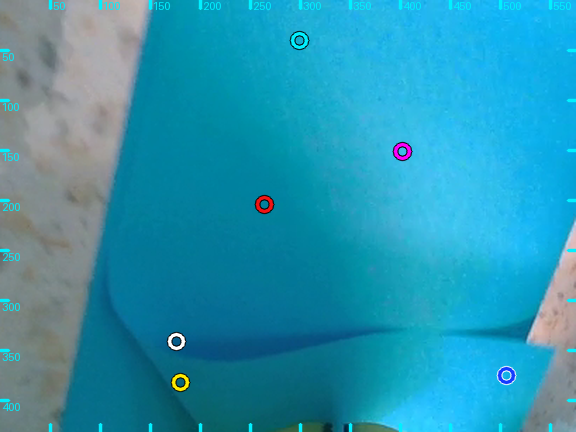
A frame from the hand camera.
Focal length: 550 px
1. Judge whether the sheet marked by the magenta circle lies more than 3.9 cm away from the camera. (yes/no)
yes
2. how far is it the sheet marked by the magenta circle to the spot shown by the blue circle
6.6 cm
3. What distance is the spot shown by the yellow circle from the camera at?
7.6 cm
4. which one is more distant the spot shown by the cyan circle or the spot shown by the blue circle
the spot shown by the blue circle
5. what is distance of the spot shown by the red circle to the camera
7.4 cm
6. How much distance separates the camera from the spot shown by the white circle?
7.4 cm
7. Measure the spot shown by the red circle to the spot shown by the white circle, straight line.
2.2 cm
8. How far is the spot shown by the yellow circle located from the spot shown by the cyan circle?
4.8 cm
